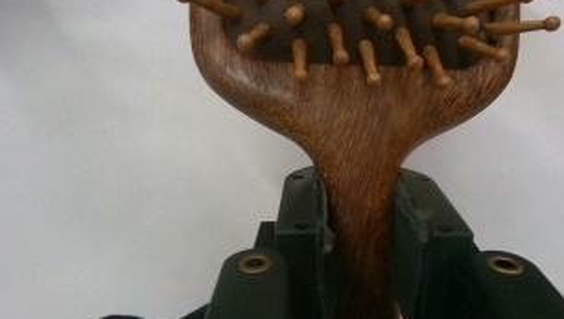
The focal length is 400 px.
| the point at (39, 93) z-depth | 0.23 metres |
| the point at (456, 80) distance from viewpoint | 0.08 metres |
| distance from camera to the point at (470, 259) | 0.07 metres |
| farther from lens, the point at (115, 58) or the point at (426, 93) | the point at (115, 58) |
